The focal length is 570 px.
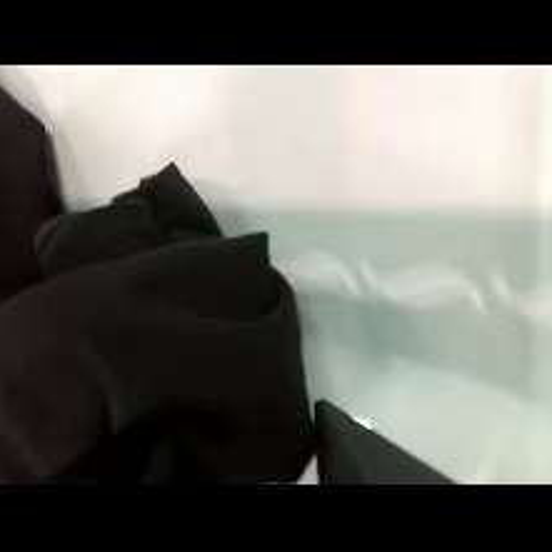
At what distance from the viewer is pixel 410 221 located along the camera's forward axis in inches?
6.56

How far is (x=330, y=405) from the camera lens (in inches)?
7.42

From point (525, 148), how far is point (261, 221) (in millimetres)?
88

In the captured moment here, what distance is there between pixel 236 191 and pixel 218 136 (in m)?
0.02

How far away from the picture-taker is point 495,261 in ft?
0.51

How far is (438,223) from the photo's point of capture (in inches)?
6.37

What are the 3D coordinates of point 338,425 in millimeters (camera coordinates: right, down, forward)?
(19, 45, 169)

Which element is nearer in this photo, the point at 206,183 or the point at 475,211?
the point at 475,211

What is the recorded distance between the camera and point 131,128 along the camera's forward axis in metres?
0.23

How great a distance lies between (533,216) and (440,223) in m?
0.02

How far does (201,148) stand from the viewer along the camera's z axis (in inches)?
8.18

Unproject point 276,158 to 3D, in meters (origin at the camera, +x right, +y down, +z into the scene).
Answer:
(0.000, -0.038, 0.188)

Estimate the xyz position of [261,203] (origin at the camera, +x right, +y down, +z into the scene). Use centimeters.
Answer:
(-0.5, -2.5, 19.9)

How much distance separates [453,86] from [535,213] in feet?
0.12

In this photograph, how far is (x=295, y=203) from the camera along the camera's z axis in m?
0.19

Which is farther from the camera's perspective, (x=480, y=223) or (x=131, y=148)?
(x=131, y=148)

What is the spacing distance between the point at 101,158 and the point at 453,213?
0.15m

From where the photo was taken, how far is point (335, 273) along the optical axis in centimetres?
19.0

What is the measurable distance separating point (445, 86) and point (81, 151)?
0.543 feet

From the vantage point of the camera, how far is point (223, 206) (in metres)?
0.21
